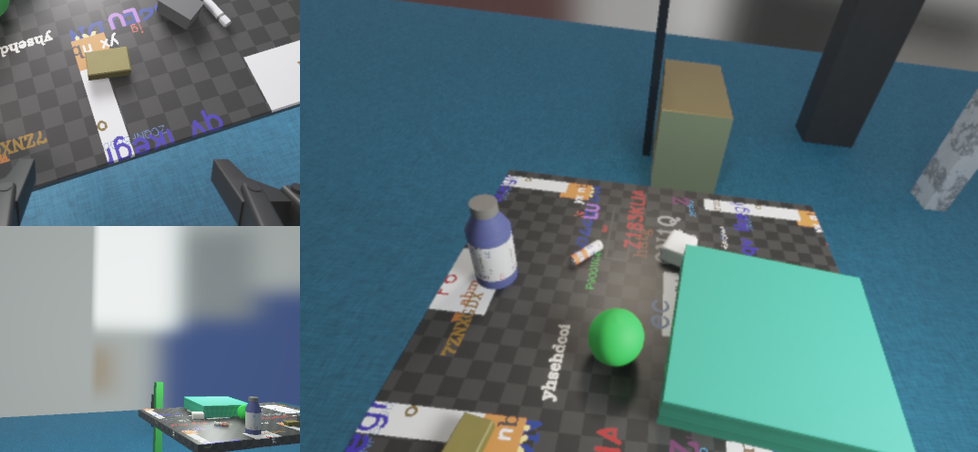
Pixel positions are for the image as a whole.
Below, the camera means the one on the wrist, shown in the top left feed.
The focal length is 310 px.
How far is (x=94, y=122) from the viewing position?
1.078 ft

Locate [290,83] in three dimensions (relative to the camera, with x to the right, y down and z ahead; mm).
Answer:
(151, -33, 365)

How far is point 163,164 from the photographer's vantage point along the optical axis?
118.5cm

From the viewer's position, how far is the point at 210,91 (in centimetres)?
35.2

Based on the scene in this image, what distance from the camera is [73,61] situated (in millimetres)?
346

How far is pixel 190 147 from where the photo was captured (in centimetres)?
121.4

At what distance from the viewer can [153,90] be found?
13.62 inches

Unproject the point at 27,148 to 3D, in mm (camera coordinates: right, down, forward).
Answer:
(-131, 38, 312)

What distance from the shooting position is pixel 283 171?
1.23 metres

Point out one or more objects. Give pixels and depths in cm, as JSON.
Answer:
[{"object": "block", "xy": [108, 63], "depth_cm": 33.3}]

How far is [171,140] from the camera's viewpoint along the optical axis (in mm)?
332
